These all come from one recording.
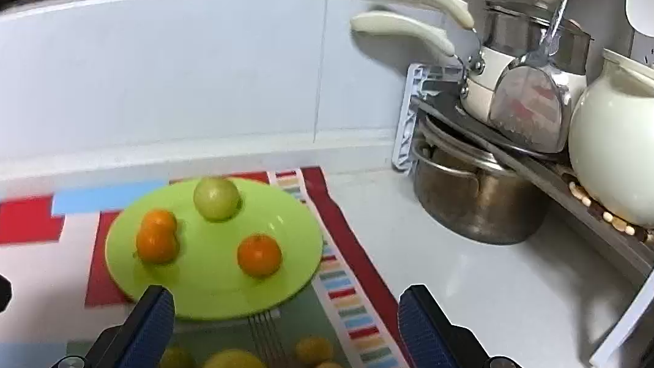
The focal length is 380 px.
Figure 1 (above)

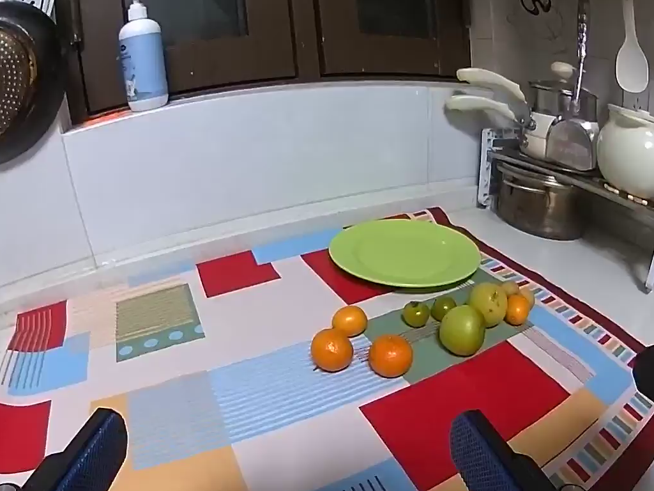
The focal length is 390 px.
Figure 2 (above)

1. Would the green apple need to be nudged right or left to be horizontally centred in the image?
left
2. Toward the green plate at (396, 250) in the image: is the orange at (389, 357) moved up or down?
up
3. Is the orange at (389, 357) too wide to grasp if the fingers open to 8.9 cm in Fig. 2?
no
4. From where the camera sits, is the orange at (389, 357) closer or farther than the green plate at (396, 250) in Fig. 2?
closer
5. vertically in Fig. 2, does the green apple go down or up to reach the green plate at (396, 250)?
up
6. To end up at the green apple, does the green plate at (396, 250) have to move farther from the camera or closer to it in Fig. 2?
closer
